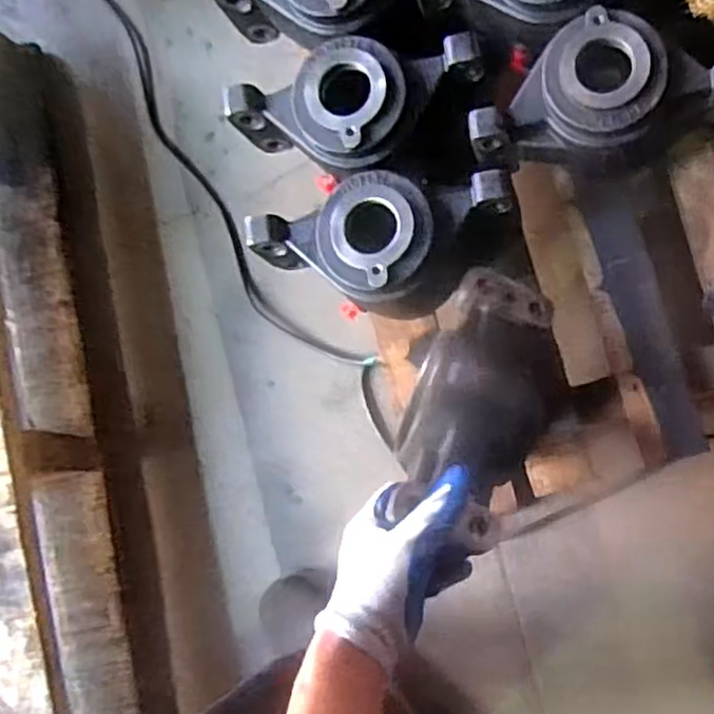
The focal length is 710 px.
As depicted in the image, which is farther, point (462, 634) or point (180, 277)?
point (180, 277)

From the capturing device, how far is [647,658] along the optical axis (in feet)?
2.166

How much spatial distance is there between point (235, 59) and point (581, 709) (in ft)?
2.728

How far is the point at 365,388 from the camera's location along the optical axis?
806mm

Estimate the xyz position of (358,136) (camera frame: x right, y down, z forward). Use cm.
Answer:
(0.9, -17.9, 62.4)

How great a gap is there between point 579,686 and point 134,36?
0.910 m

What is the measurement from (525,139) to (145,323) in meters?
0.510

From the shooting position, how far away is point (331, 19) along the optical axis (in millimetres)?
661

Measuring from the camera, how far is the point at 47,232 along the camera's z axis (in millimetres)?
955

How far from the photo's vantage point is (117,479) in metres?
0.877

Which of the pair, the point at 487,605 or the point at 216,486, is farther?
the point at 216,486

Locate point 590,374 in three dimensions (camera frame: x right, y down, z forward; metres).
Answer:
(0.247, 0.020, 0.716)

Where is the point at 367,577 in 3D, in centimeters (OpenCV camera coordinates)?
(1.0, 15.0, 47.8)

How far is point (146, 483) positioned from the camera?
87.5 cm

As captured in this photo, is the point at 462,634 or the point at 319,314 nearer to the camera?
the point at 462,634

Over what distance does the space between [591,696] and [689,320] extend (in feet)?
1.296

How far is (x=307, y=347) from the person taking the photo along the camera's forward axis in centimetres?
83.7

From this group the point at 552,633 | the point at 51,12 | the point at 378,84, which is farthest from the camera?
the point at 51,12

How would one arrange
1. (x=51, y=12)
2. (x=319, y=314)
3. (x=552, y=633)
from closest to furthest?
(x=552, y=633)
(x=319, y=314)
(x=51, y=12)

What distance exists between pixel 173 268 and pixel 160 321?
0.209 feet

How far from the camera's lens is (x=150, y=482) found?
34.48 inches

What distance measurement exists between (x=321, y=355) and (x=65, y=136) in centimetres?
42.4

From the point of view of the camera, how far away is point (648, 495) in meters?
0.687
